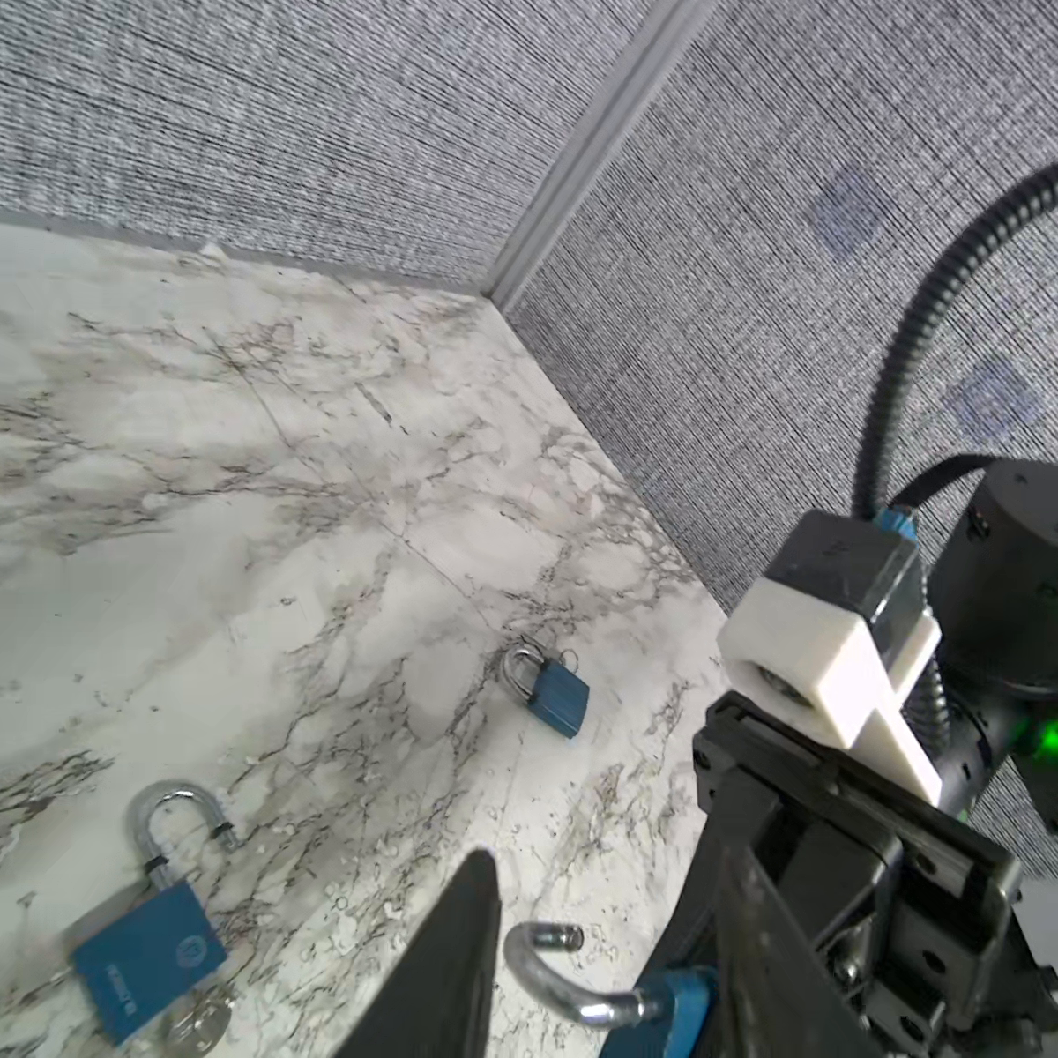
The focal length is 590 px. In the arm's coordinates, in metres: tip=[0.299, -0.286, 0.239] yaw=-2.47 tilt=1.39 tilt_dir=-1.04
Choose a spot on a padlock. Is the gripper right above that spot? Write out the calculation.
Padlock: at (559, 692)
Spot straight below the gripper: below the image
Error right in the image ≈ 0.136 m
Error up in the image ≈ 0.224 m
Image right, in the arm's axes = (cos(yaw), sin(yaw)) = (cos(-2.47), sin(-2.47)) = (-0.783, -0.622)
Image up, in the arm's axes = (-sin(yaw), cos(yaw)) = (0.622, -0.783)
Move = error right × image right + error up × image up = 0.136 × (-0.783, -0.622) + 0.224 × (0.622, -0.783) = (0.033, -0.260) m
Target = tip + move = (0.299, -0.286) + (0.033, -0.260) = (0.332, -0.546) m
Distance to move = √(0.033² + (-0.260)²) = 0.262 m
Lined up (within 0.02 m)? 0.262 ≥ 0.02, so no
